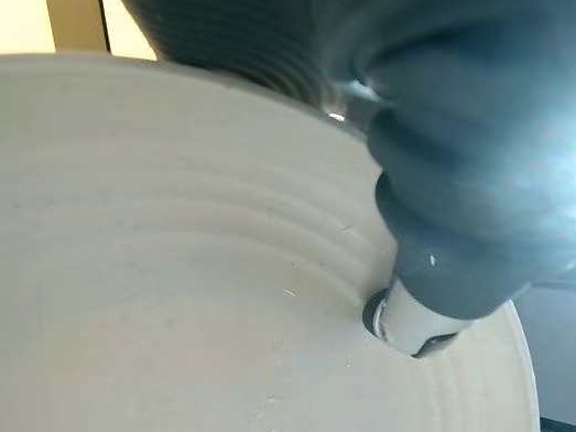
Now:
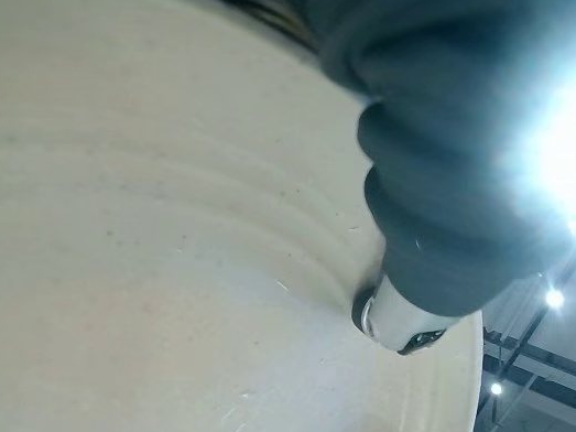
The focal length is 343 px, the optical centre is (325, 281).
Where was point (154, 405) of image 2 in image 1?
out of view
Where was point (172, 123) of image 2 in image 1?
[304, 223]
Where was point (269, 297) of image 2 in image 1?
[409, 403]
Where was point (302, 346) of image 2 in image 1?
out of view
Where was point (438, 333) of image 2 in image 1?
on the gripper
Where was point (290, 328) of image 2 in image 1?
out of view
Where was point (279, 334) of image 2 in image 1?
out of view
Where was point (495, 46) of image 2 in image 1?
on the gripper
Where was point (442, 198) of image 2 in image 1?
on the gripper
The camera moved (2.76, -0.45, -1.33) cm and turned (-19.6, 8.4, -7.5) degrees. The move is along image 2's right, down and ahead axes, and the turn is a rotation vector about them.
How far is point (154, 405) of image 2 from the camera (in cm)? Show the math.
Match in image 1: out of view, so can't triangulate
Depth by eye ≈ 12.4 cm
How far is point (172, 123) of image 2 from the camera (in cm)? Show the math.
Match in image 1: (304, 223)
Lens distortion: small
Without the rotation = (304, 223) rotated by (19.6, -8.4, 7.5) degrees = (264, 80)
Shift in x = 264 - 172 = 92 px
Pixels from centre = 264 - 325 = -61 px
Depth = (focal length * move right - pixels from centre * move ahead) / shift = (343 * 2.76 - (-61) * (-1.33)) / 92 = (946.68 - 81.13) / 92 = 865.55 / 92 = 9.4 cm
